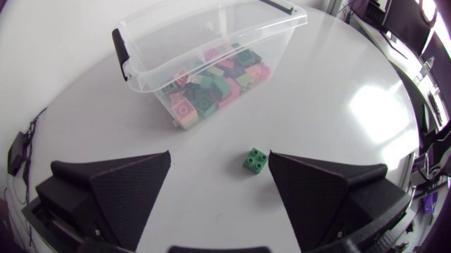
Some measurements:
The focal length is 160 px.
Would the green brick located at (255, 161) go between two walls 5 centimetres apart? yes
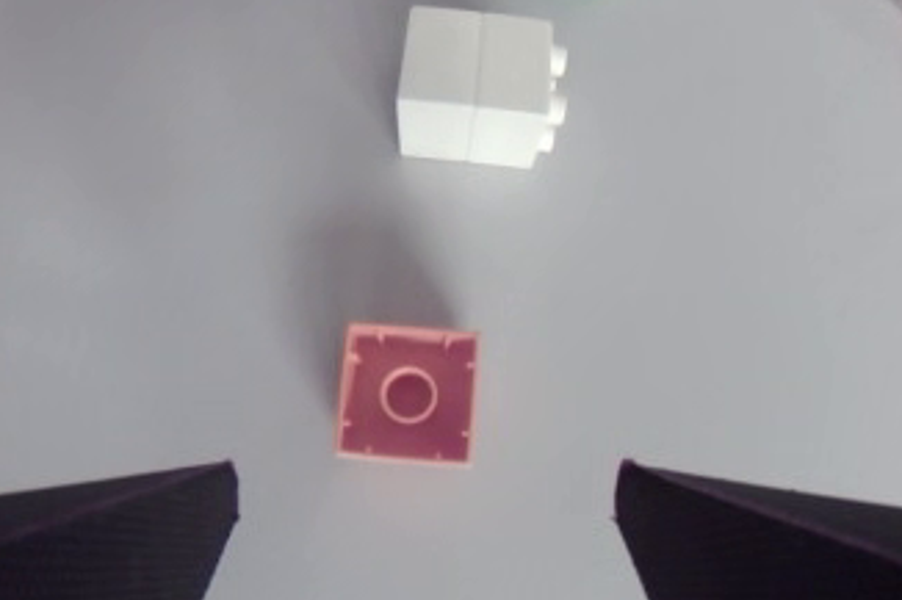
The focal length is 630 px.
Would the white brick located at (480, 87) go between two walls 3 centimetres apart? no
